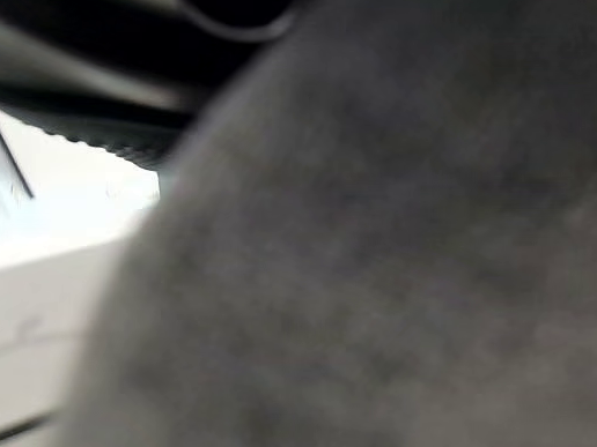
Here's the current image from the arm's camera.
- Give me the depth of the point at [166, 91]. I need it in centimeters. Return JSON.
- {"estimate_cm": 6.4}
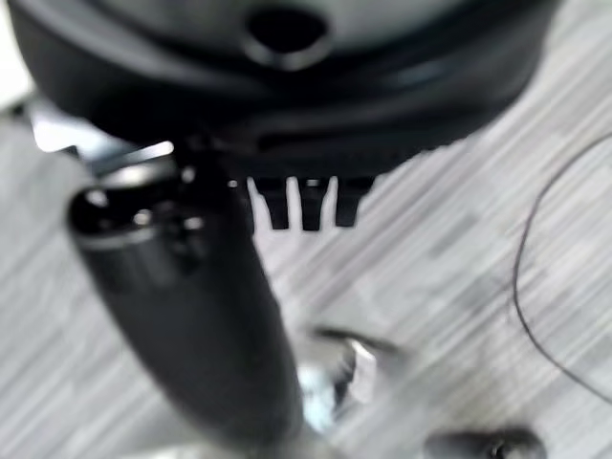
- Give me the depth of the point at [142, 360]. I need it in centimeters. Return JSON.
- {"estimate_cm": 8.3}
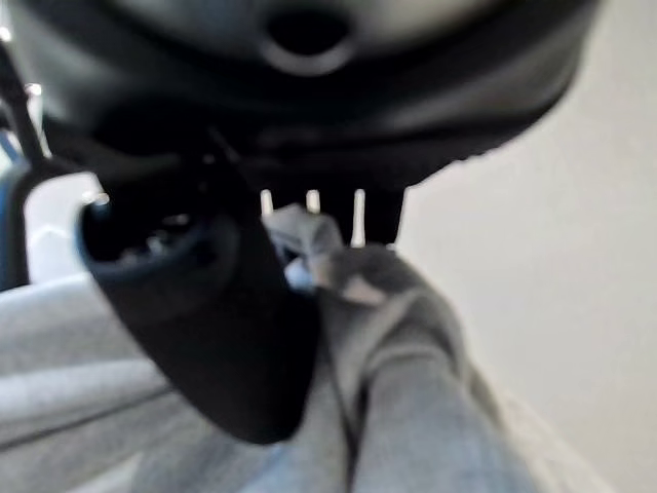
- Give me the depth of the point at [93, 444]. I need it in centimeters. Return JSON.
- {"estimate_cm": 10.5}
